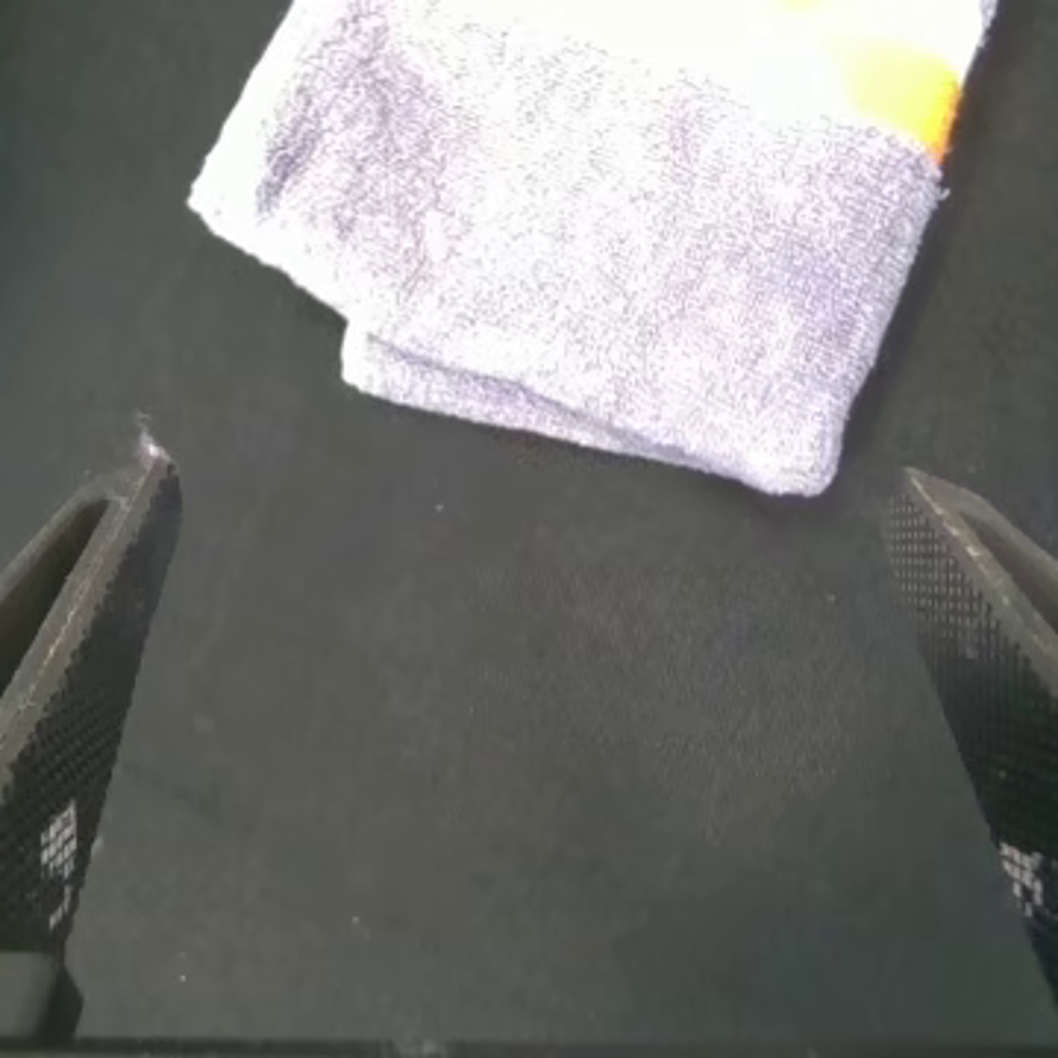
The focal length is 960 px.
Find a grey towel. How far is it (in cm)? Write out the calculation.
Position in the image: (601, 233)
Edge pixels: (226, 133), (897, 294)
Size in pixels = sqrt((897 - 226)^2 + (294 - 133)^2) = 690 px
True size ≈ 16.8 cm
Distance = focal length * true size / size in pixels = 960 * 16.8 / 690 = 23.4 cm
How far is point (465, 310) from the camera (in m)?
0.239
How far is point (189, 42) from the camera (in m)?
0.290
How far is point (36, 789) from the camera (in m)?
0.087
